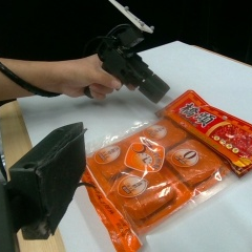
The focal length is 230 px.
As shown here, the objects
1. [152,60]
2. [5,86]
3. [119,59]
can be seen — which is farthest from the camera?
[152,60]

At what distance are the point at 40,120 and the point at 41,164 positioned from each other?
16.23 inches

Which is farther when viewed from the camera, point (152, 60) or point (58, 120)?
point (152, 60)

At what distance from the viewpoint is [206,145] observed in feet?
1.02

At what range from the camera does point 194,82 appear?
49.3 centimetres

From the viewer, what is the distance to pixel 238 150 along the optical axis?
297 millimetres

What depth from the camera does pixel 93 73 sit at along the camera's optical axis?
402 mm

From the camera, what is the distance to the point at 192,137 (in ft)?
1.08

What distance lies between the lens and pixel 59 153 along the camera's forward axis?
7.6 cm

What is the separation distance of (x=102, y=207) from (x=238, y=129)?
0.22 meters

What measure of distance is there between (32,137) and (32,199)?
372mm

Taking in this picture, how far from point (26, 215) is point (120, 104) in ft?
1.30

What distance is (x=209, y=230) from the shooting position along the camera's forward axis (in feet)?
0.77

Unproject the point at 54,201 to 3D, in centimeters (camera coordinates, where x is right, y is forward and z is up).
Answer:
(-2.2, 7.4, -2.4)

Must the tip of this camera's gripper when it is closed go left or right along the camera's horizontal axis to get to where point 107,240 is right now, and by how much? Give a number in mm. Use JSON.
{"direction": "left", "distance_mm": 40}

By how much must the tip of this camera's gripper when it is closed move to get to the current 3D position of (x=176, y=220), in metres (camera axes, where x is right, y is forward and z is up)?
(0.036, 0.138, -0.099)

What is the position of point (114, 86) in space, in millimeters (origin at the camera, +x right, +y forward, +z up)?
(-20, 405, 69)

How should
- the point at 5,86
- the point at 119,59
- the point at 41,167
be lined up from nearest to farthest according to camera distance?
the point at 41,167
the point at 119,59
the point at 5,86

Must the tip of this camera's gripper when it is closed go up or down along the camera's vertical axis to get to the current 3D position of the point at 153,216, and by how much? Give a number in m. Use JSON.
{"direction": "down", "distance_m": 0.095}

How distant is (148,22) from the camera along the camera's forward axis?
1386 mm

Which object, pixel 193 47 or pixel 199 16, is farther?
pixel 199 16

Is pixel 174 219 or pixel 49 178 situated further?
pixel 174 219

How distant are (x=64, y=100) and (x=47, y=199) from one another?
45.5 cm

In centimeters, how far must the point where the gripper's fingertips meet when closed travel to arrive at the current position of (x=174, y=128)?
24.8

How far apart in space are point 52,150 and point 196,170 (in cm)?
23.5

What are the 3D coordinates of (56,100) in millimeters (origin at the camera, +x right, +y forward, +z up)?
(-149, 511, 56)

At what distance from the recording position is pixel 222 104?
0.41 meters
